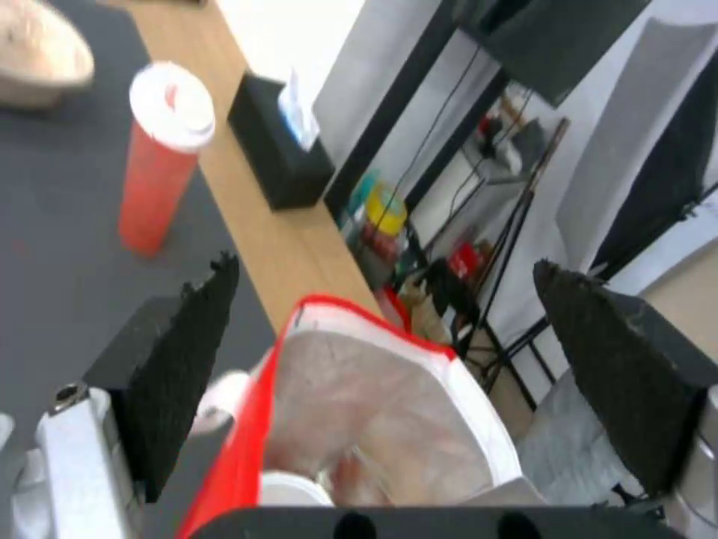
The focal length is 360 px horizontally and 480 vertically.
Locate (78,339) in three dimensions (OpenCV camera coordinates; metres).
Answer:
(-0.329, 0.062, 0.422)

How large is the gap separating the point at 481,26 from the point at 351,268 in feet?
1.394

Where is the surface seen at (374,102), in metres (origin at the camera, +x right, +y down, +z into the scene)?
(0.039, -0.325, 0.945)

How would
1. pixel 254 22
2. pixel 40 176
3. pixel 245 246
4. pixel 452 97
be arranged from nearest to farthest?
pixel 40 176
pixel 245 246
pixel 254 22
pixel 452 97

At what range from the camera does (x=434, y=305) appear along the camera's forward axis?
2.023 m

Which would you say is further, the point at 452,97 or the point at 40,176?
the point at 452,97

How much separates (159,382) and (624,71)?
1.816m

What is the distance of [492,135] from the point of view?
5.770 ft

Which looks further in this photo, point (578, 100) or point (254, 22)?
point (578, 100)

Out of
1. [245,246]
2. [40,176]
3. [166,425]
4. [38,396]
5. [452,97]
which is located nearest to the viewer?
[166,425]

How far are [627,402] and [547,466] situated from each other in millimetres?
1019

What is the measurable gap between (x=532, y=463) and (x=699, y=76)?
95.6 centimetres

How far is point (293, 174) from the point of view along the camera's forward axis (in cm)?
68.0

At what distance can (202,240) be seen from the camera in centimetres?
59.0

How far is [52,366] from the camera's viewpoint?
0.396 m

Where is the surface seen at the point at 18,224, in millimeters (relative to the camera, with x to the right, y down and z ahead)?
(-418, -41, 442)

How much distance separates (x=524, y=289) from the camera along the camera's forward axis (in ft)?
8.103

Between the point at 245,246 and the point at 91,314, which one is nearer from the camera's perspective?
the point at 91,314

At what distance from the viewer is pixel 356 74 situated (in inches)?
33.31

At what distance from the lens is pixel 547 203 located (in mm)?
2330

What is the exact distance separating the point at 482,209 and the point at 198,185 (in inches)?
67.56

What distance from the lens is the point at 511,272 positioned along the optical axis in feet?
8.265

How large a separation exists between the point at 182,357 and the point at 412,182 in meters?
1.333
